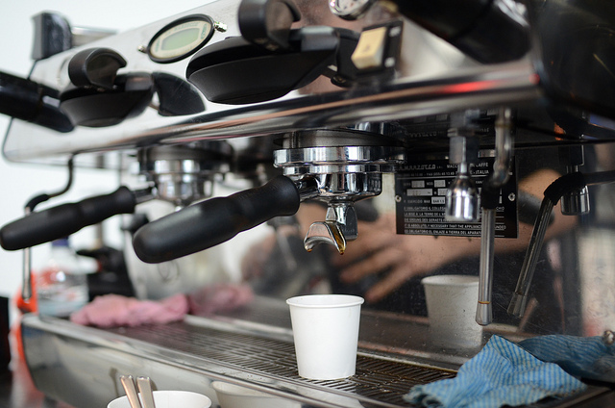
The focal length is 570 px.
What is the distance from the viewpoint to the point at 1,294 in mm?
1012

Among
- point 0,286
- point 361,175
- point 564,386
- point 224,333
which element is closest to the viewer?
point 564,386

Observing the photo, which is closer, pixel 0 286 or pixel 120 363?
pixel 120 363

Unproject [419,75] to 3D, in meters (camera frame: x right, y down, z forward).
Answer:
(0.08, -0.09, 0.39)

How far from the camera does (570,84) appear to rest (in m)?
0.39

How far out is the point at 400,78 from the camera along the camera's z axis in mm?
402

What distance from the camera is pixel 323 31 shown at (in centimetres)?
43

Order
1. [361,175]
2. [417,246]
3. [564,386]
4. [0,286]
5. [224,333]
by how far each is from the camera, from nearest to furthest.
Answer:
[564,386], [361,175], [417,246], [224,333], [0,286]

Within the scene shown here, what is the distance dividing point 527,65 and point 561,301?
0.33 meters

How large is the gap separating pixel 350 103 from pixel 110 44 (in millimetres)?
395

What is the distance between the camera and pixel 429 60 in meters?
0.39

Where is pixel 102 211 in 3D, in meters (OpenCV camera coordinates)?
(-0.24, 0.01, 0.68)

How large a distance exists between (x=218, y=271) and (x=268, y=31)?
0.59 metres

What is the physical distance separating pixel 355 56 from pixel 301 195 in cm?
16

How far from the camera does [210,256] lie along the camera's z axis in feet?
3.11

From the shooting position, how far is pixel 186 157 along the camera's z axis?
31.2 inches

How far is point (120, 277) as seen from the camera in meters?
1.04

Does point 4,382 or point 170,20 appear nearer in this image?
point 170,20

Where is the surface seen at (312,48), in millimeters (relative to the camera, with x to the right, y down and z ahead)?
(4, -115, 424)

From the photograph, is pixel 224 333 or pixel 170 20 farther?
pixel 224 333

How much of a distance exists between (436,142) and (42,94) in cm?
51

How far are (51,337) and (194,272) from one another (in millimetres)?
242

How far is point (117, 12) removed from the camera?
1.25 meters
